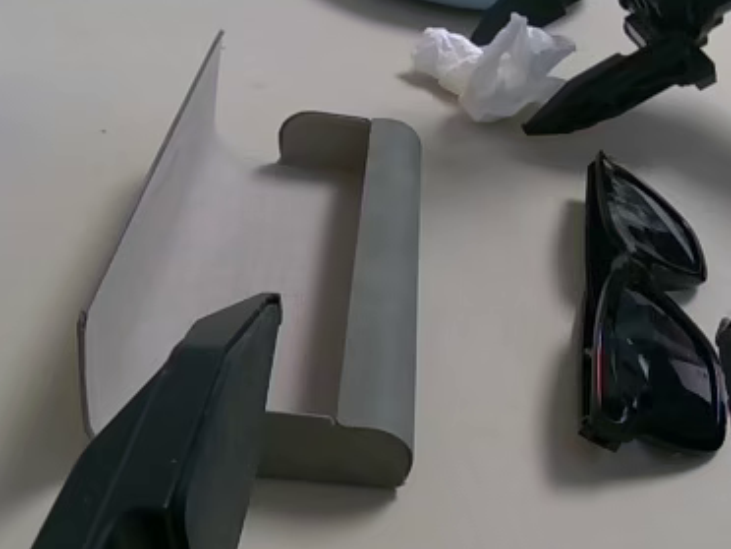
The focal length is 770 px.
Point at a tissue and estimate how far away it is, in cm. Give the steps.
Position in the image: (496, 79)
Edge pixels: (437, 78), (567, 57)
Size in the image = √((567 − 437)² + (78 − 57)²) = 132 px
Actual size ≈ 6.4 cm
Distance from the camera = focal length × actual size / size in the image = 770 × 6.4 / 132 = 37.3 cm
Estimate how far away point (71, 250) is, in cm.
26.8
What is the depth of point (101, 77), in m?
0.35
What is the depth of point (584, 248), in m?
0.31
